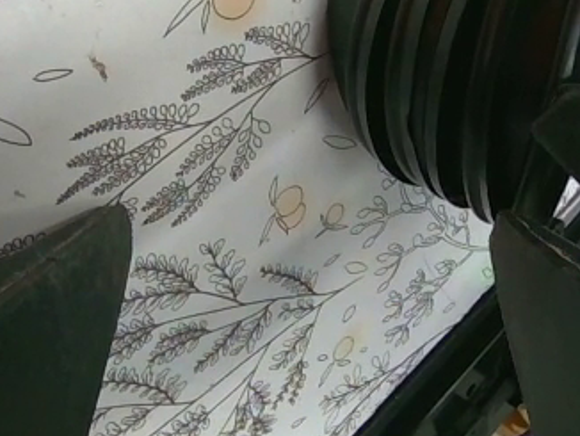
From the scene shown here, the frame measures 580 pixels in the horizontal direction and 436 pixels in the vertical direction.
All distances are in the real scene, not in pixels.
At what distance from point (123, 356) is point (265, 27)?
85mm

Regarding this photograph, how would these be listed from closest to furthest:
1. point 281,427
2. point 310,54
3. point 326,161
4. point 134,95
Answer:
point 134,95 < point 310,54 < point 326,161 < point 281,427

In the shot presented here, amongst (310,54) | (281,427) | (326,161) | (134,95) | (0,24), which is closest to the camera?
(0,24)

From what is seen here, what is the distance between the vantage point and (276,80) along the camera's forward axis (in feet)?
0.55

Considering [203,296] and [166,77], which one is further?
[203,296]

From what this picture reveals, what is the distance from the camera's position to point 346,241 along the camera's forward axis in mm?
212

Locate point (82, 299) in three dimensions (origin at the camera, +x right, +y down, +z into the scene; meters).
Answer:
(-0.036, 0.014, 0.125)

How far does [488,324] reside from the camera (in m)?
0.30

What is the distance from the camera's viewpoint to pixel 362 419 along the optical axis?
0.26m

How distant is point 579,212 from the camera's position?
12.66 inches

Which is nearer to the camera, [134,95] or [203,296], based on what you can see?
[134,95]

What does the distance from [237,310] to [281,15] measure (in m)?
0.08

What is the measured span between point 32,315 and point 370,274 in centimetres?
14.0

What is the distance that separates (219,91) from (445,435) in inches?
8.25

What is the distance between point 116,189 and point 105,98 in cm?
2.1

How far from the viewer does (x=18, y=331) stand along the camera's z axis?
3.90 inches

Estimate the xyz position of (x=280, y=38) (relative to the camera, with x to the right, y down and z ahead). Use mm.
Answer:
(-2, -42, 162)

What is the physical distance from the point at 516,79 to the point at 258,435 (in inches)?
5.40

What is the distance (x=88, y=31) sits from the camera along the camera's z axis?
131 millimetres

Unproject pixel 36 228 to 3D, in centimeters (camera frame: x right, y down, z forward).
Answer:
(-5.1, 0.2, 14.2)

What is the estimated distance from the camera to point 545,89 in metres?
0.14

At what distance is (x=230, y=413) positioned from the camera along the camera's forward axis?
21.0 cm

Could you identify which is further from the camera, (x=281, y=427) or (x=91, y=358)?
(x=281, y=427)
